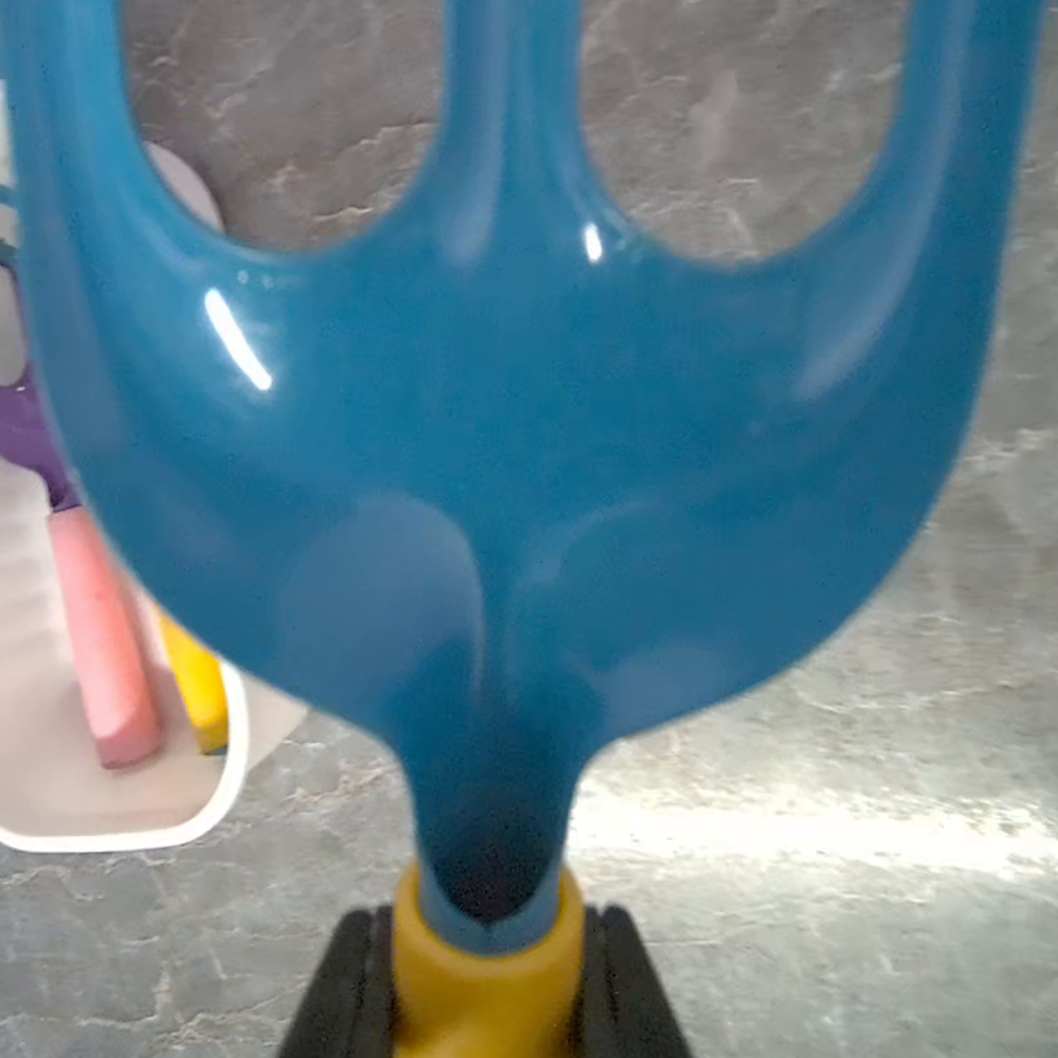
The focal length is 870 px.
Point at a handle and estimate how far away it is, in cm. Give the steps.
Pixel: (122, 717)
Opposite edges: (74, 508), (132, 763)
Size in pixels = √((132 - 74)² + (763 - 508)²) = 262 px
Real size ≈ 9.9 cm
Distance from the camera = focal length × real size / size in pixels = 870 × 9.9 / 262 = 32.9 cm
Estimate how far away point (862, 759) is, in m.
0.262
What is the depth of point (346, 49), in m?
0.303
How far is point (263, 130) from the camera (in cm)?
32.1
